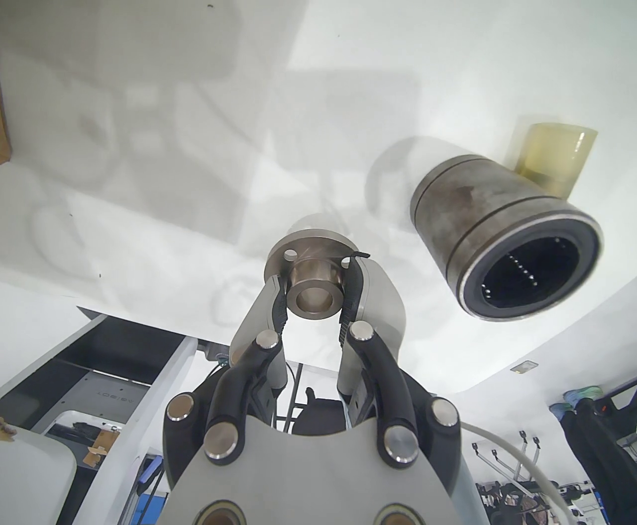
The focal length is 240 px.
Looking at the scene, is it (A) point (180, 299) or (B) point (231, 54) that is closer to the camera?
(B) point (231, 54)

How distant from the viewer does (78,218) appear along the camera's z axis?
0.517ft

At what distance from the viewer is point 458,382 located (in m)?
0.271

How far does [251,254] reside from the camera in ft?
0.562

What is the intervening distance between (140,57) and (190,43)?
0.026 meters

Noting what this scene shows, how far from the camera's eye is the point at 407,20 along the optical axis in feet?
0.291

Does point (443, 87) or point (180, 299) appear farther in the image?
point (180, 299)

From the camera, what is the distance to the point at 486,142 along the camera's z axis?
0.117 m

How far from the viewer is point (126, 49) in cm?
9.8

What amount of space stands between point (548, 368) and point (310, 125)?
182.4cm

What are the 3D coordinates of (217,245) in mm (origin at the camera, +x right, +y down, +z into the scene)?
(-66, -15, 168)

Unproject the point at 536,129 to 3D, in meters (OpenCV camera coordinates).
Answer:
(0.112, -0.070, 0.108)

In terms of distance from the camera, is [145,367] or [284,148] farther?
[145,367]

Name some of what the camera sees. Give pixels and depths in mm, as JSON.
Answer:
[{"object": "short yellowish translucent cylinder", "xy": [552, 156], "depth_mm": 106}, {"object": "large steel linear bearing", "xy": [502, 233], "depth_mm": 76}, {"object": "small flanged metal bushing", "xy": [314, 279], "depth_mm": 117}]

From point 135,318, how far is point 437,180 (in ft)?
0.883

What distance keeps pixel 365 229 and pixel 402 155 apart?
4.9cm

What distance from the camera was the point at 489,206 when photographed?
8.6cm

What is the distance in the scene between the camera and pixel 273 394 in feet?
0.293
